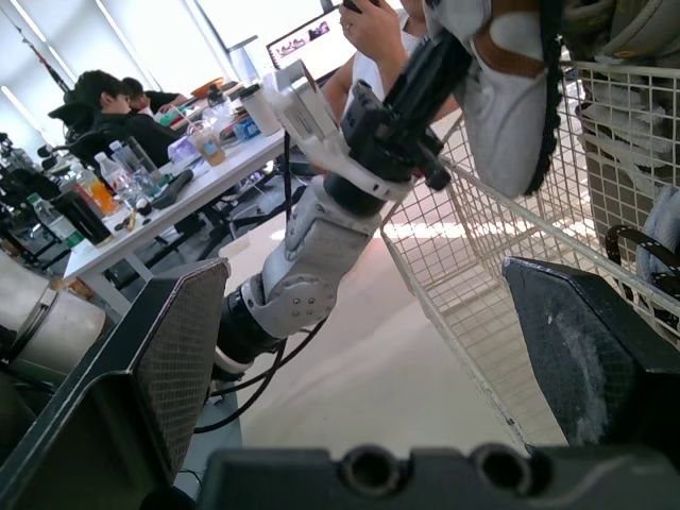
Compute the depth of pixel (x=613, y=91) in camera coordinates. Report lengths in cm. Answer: 20.9 centimeters
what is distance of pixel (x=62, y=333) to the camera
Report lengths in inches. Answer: 11.8 inches
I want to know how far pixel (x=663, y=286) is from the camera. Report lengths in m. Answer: 0.149 meters
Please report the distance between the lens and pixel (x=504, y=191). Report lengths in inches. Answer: 9.9 inches
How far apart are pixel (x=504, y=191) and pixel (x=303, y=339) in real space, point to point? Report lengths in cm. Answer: 27.6 centimeters
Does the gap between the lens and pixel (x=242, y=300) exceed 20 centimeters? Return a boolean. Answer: true
